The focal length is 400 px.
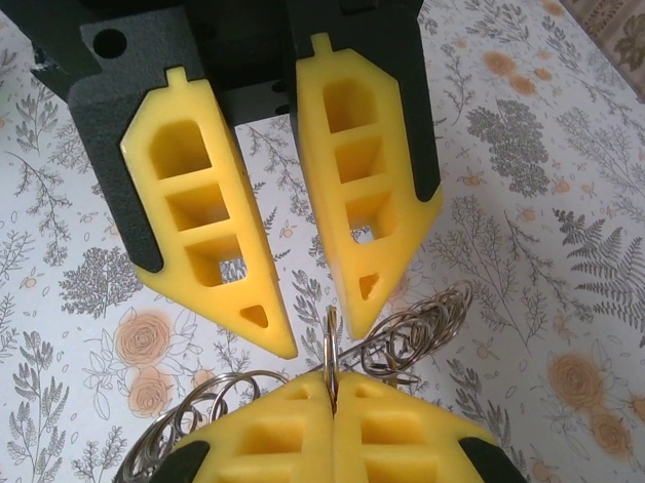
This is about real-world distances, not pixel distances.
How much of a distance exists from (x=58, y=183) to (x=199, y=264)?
13.27 inches

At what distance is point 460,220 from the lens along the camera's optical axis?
14.74 inches

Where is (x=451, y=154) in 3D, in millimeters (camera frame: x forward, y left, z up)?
(410, -133, 90)

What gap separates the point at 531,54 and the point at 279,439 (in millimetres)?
571

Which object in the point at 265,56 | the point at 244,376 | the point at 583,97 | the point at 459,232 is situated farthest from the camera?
the point at 583,97

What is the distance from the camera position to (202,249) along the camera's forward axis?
0.088 meters

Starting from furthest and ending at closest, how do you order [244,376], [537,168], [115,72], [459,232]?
[537,168]
[459,232]
[244,376]
[115,72]

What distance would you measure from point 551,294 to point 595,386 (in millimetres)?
79

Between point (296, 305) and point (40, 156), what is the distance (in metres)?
0.269

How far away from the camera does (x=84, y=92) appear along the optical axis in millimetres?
76

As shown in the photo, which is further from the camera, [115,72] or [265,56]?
[265,56]

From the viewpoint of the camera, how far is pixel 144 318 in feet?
1.006

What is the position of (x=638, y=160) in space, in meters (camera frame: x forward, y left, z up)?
(0.433, -0.348, 0.090)

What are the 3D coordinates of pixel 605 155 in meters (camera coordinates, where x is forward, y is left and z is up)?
(0.431, -0.311, 0.095)

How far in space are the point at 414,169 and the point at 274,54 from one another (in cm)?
5.2

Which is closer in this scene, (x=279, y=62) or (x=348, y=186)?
(x=348, y=186)

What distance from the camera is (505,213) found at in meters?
0.383

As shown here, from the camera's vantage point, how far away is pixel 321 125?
0.268ft

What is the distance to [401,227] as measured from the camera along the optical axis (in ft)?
0.288

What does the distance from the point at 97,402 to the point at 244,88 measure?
263mm

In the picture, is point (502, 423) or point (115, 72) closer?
point (115, 72)

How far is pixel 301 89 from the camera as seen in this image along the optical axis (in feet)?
0.263

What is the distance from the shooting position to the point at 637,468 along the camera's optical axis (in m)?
0.293
